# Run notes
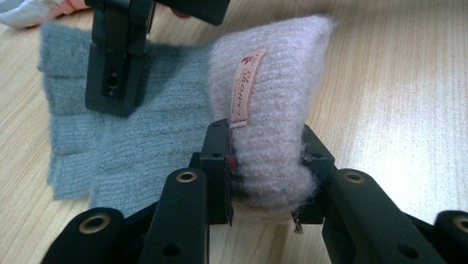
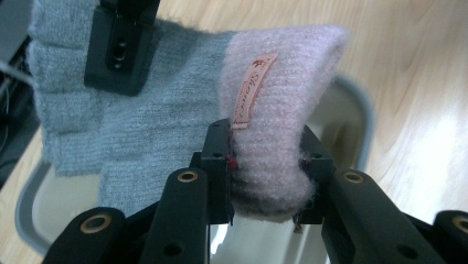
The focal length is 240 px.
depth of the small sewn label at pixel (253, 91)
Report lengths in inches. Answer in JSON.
{"answer_in": 3.5}

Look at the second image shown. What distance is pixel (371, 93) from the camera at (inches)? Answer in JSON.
{"answer_in": 9.4}

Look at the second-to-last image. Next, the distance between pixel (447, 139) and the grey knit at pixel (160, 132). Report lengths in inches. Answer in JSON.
{"answer_in": 5.6}

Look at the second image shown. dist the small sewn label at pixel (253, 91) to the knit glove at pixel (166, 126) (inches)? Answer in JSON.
{"answer_in": 2.7}

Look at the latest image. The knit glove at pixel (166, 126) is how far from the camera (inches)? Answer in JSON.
{"answer_in": 5.4}

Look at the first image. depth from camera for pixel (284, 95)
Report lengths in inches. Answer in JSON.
{"answer_in": 3.3}

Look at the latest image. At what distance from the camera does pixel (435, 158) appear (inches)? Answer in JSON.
{"answer_in": 8.0}

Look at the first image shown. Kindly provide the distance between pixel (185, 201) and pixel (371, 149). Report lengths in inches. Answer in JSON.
{"answer_in": 3.9}

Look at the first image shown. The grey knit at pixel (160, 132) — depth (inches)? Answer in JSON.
{"answer_in": 5.1}

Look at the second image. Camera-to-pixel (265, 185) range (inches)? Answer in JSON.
{"answer_in": 3.2}

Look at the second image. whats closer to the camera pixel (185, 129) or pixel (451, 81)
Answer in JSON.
{"answer": "pixel (185, 129)"}

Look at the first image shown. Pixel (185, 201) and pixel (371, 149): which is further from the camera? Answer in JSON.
{"answer": "pixel (371, 149)"}

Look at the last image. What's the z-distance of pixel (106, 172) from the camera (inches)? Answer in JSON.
{"answer_in": 5.4}

